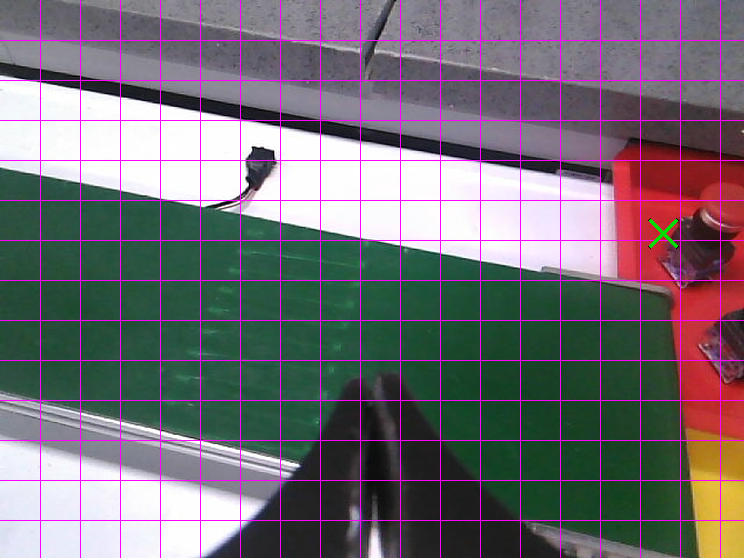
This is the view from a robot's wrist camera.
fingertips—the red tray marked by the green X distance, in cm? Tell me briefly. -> Roughly 42.6 centimetres.
